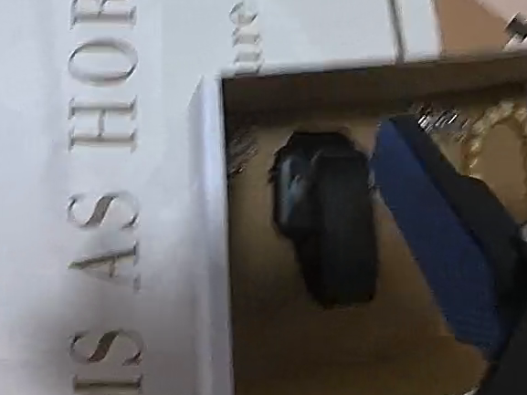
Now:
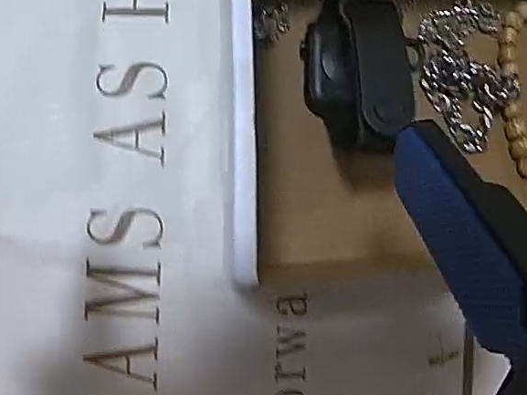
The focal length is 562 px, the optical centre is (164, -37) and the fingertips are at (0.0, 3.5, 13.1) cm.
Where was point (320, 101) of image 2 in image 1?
[288, 227]
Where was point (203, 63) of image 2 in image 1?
[173, 190]
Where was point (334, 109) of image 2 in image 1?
[302, 235]
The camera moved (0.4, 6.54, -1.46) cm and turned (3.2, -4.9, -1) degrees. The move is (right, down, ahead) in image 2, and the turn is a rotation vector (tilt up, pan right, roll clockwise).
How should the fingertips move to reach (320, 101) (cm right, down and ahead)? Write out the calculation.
In image 1: (288, 227)
Lens distortion: too large to triangulate
Estimated depth ≈ 20.4 cm
Right of the camera ≈ 5.9 cm
Down from the camera ≈ 5.3 cm
Offset = (right, down, depth) - fingertips = (5.9, 5.3, 20.4) - (0.0, 3.5, 13.1) = (5.9, 1.8, 7.3) cm
Between the fingers? no
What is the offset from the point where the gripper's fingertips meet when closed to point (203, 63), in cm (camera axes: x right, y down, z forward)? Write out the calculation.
In image 1: (173, 190)
Lens distortion: too large to triangulate
Estimated depth ≈ 22.5 cm
Right of the camera = (x - centre x) × depth / focal length = (203 - 164) × 22.5 / 562 = 1.6 cm
Down from the camera = (y - centre y) × depth / focal length = (63 - (-37)) × 22.5 / 562 = 4.0 cm
Offset = (right, down, depth) - fingertips = (1.6, 4.0, 22.5) - (0.0, 3.5, 13.1) = (1.6, 0.5, 9.4) cm
Between the fingers? no
